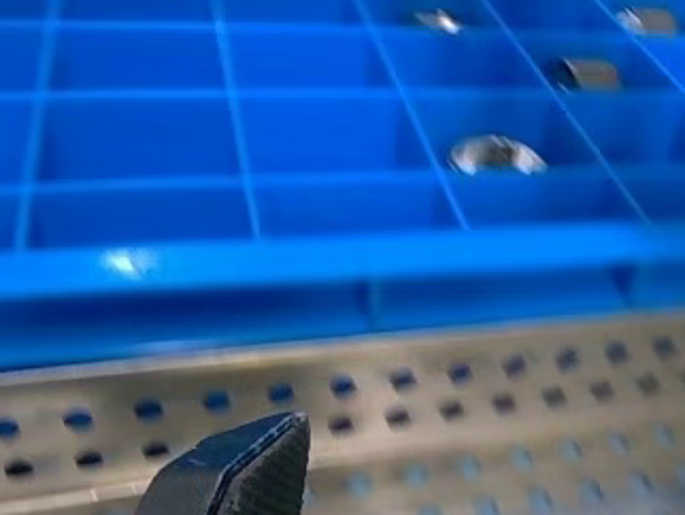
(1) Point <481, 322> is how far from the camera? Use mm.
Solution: Roughly 209 mm from the viewpoint.
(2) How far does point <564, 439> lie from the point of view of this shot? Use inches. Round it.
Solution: I'd say 9 in.
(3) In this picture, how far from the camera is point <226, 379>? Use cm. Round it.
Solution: 18 cm from the camera.
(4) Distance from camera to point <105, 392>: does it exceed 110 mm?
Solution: Yep
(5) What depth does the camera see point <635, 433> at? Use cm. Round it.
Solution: That's 22 cm.
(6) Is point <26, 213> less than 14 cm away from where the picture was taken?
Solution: Nope
